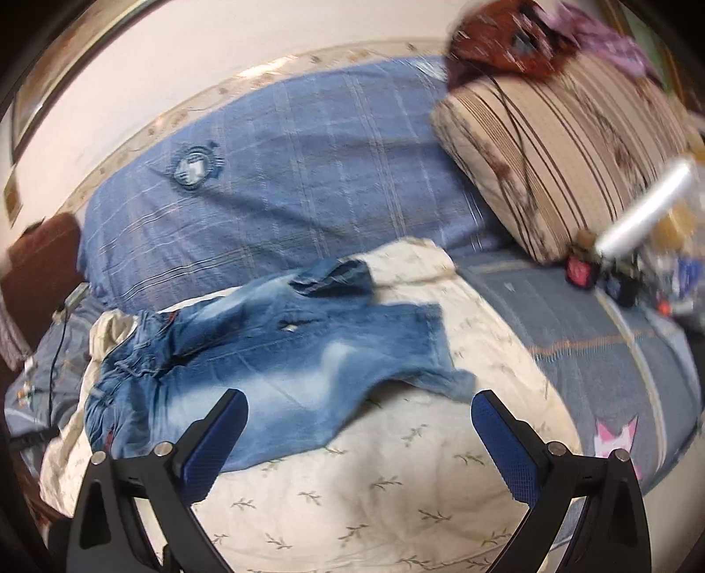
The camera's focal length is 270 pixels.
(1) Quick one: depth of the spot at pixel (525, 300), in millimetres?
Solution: 307 mm
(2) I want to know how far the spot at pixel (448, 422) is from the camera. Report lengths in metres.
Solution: 0.209 m
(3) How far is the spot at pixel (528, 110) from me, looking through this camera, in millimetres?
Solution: 241 mm
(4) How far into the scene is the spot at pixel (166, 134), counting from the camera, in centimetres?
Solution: 59.2 cm
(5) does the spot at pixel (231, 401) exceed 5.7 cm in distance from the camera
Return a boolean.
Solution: true
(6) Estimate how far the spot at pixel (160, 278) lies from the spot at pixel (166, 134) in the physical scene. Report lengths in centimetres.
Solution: 54.4 cm
